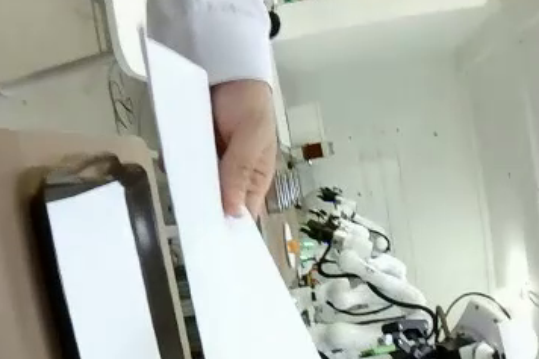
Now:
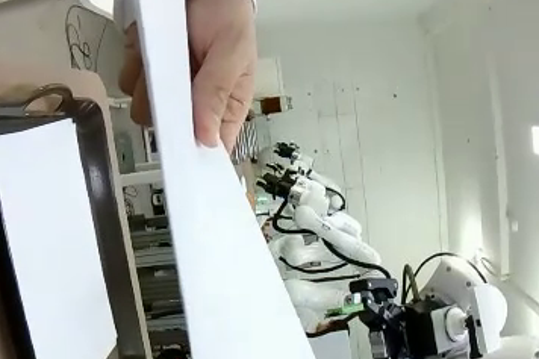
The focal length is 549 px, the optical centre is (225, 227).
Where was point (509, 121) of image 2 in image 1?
out of view
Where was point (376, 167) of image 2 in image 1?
[420, 207]
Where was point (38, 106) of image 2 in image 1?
[89, 173]
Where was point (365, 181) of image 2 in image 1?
[410, 221]
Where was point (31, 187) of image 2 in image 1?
[84, 246]
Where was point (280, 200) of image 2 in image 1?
[325, 245]
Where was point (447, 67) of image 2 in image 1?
[484, 103]
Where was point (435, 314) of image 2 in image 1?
[463, 350]
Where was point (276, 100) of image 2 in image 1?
[317, 146]
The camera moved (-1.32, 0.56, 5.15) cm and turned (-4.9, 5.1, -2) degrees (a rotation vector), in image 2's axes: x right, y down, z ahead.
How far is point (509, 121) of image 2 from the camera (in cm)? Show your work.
Match in image 1: out of view, so can't triangulate
Depth by eye: about 327.9 cm
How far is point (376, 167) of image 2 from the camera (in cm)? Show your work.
Match in image 1: (420, 207)
Lens distortion: too large to triangulate
Depth by eye: about 502.7 cm
